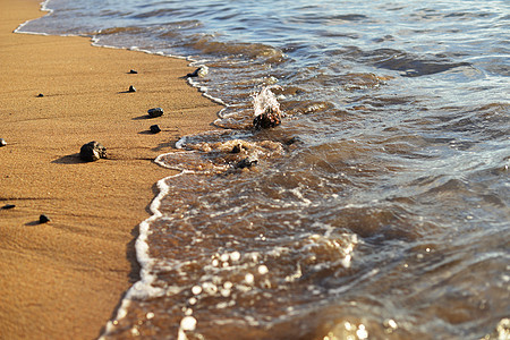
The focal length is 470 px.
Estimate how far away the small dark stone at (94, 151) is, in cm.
371.5
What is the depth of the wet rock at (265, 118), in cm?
440.2
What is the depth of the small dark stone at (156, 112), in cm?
477.3
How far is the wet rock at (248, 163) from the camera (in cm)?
357.2
